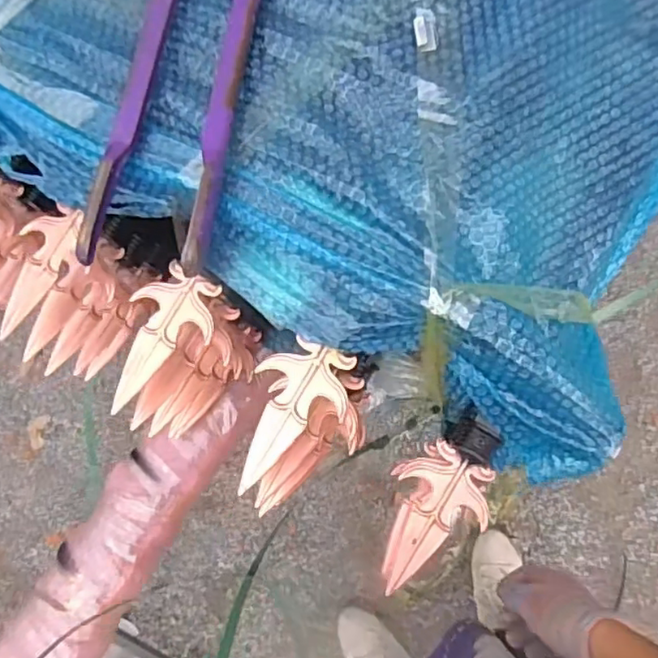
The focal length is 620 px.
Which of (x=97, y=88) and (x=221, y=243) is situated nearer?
(x=221, y=243)

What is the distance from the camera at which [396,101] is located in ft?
1.81

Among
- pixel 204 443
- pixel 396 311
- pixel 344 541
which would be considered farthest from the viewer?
pixel 344 541

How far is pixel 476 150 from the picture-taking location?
527 millimetres

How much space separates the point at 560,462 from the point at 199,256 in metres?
0.36

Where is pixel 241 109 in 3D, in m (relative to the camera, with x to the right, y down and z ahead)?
(-0.079, -0.193, 0.564)

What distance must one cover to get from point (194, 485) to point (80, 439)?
0.72 m

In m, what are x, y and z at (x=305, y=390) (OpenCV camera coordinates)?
(-0.020, 0.052, 0.513)

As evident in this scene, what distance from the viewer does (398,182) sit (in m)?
0.53

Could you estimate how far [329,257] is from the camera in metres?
0.51

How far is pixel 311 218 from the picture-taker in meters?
0.52

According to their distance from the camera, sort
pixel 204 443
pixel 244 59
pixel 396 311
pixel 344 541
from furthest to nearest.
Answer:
1. pixel 344 541
2. pixel 204 443
3. pixel 244 59
4. pixel 396 311

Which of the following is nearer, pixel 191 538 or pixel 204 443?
pixel 204 443

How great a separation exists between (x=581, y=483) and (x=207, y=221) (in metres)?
1.01

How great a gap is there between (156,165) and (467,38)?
11.62 inches

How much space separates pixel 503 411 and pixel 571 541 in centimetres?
81.3

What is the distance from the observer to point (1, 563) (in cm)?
129.6

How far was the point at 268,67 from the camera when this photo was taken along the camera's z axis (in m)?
0.57

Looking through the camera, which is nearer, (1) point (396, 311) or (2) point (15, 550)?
(1) point (396, 311)

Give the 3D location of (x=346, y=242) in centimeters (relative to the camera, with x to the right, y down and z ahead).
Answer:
(1.3, -6.9, 51.3)

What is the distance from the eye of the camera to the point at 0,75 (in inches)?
24.07

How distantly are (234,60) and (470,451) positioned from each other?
40.0cm

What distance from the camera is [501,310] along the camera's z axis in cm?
48.9
